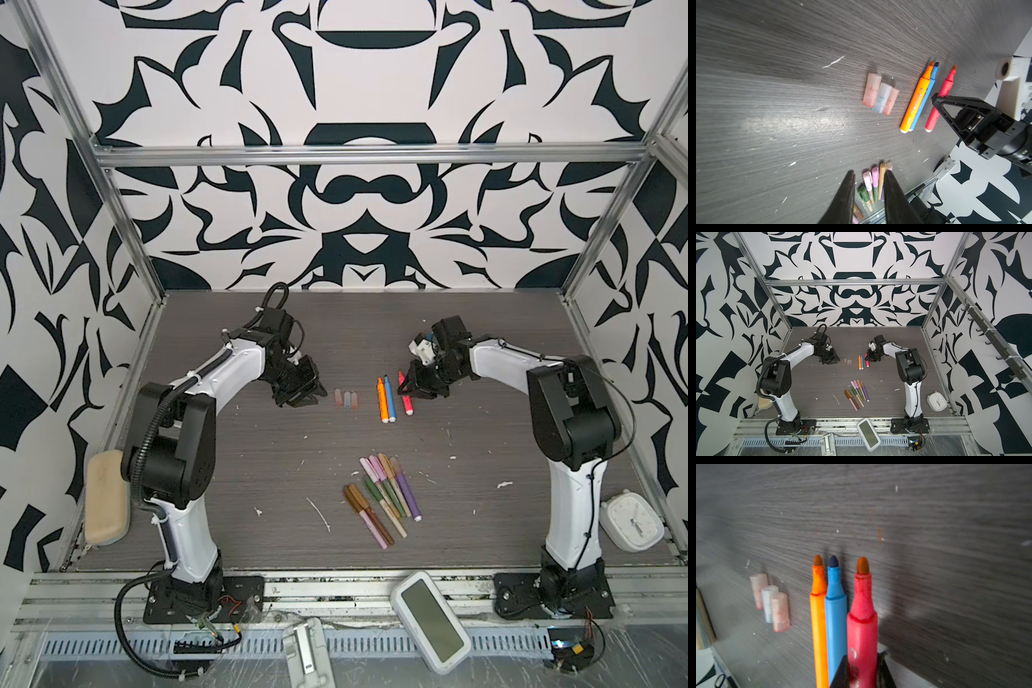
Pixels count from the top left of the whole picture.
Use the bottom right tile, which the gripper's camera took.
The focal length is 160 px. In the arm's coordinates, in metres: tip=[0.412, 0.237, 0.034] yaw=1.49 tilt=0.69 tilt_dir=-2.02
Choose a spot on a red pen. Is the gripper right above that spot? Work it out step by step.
Red pen: at (861, 621)
Spot straight below the gripper: (877, 647)
Gap right in the picture ~ 0.010 m, ignoring height (the point only appears left of the landing spot because of the viewpoint)
Gap up in the picture ~ 0.036 m
Picture right, in the arm's axes = (cos(yaw), sin(yaw)) = (cos(1.49), sin(1.49)) = (0.081, 0.997)
Picture up, in the arm's axes = (-sin(yaw), cos(yaw)) = (-0.997, 0.081)
Move = gap right * picture right + gap up * picture up = 0.010 * (0.081, 0.997) + 0.036 * (-0.997, 0.081) = (-0.035, 0.013) m
New position = tip + move = (0.412, 0.237) + (-0.035, 0.013) = (0.377, 0.250) m
Length of the move = sqrt((-0.035)**2 + 0.013**2) = 0.037 m
Lined up (within 0.02 m)? 0.037 >= 0.02, so no
